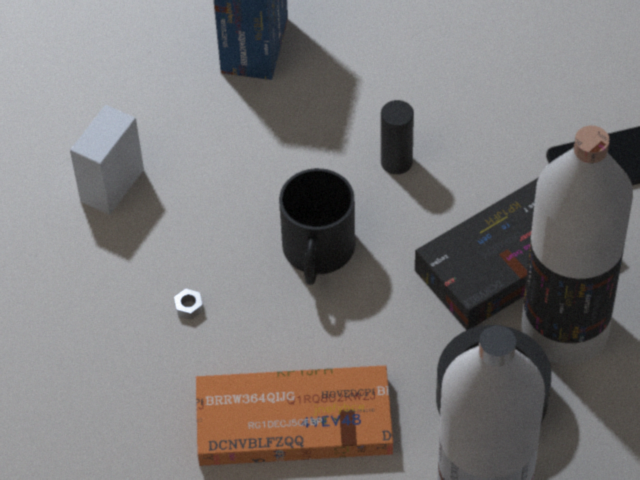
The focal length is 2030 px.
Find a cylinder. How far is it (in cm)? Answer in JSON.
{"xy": [397, 137], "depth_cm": 210.7}
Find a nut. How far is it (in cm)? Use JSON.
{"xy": [190, 310], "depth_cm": 205.3}
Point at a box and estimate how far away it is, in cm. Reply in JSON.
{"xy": [293, 415], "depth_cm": 196.9}
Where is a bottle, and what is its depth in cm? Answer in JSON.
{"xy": [576, 250], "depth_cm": 185.9}
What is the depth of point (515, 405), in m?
1.706
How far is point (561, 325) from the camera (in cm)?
196.5
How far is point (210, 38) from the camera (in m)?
2.274
